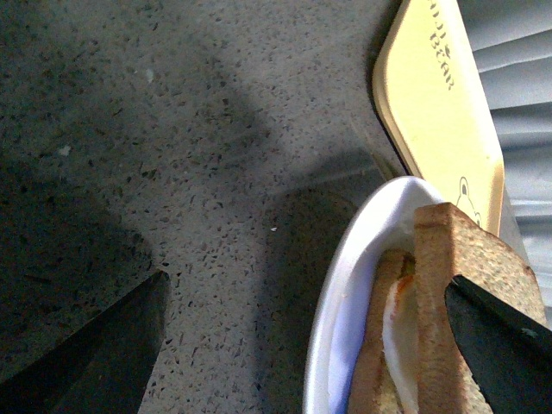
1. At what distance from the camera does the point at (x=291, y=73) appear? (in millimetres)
171
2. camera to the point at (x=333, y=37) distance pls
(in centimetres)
20.2
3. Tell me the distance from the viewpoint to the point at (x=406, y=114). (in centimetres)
26.8
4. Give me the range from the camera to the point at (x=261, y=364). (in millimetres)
143
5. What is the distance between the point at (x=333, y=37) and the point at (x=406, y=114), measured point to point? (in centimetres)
9.8
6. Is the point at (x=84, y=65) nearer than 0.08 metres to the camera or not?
No
